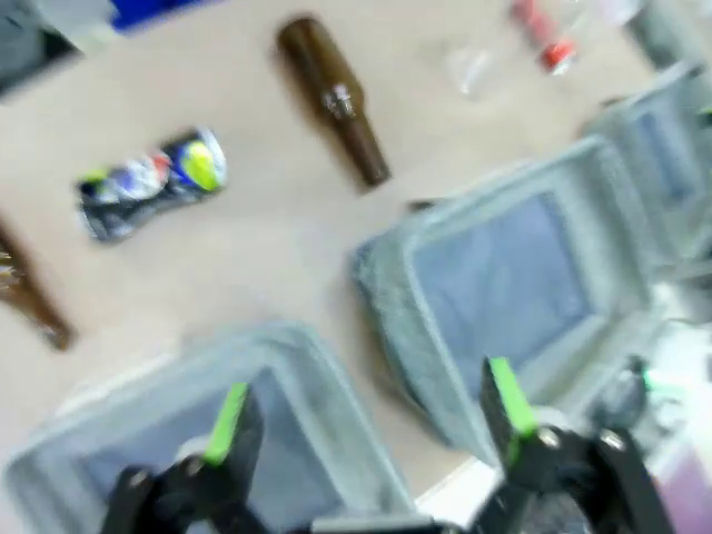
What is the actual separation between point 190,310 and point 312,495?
0.651 ft

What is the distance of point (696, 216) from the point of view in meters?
0.482

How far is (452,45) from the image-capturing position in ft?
1.489

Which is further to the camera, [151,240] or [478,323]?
[478,323]

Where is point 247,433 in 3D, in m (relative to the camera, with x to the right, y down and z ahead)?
(-0.036, 0.052, 0.121)

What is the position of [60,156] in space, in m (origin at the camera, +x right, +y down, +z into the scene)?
(-0.295, -0.117, 0.313)

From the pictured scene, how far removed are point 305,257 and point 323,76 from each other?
6.97 inches

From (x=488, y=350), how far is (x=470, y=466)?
4.88 inches

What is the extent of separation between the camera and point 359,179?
38.9 cm

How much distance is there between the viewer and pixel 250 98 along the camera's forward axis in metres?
0.374

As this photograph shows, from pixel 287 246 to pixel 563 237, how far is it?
31.8 cm

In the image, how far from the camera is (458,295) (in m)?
0.394

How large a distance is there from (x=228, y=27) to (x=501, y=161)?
13.86 inches

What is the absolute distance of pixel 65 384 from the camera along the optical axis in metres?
0.286

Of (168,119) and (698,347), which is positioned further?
(698,347)

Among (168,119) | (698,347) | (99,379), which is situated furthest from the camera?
(698,347)

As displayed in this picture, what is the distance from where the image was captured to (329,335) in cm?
35.9

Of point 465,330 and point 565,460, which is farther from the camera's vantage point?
point 465,330

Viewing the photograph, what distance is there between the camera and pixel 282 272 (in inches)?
14.02

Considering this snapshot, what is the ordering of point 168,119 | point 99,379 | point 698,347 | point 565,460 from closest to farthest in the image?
point 565,460
point 99,379
point 168,119
point 698,347

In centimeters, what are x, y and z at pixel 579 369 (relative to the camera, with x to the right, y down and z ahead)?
(22.9, 10.0, 36.4)

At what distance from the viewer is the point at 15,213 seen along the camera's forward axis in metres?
0.292

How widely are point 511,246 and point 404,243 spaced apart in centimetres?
20.2
